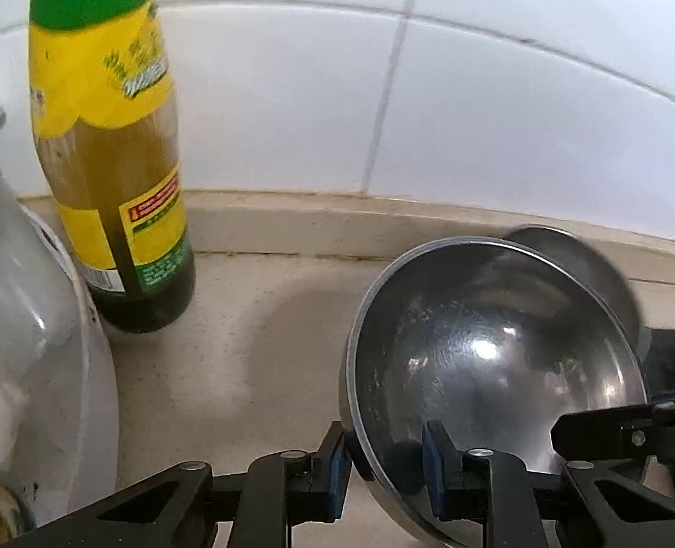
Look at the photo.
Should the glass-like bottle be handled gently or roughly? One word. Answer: Gently
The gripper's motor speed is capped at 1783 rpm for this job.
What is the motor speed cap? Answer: 1783 rpm
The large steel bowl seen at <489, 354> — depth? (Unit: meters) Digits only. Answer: 0.176
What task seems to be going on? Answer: The gripper seems to be picking up or placing a metal bowl by its rim.
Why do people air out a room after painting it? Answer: Fresh air clears the paint fumes and helps the paint dry.
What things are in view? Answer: A bottle with yellow labels, a shiny metal bowl, another metal item behind it, a whitish container and a black gripper are on or over a counter by a tiled wall.
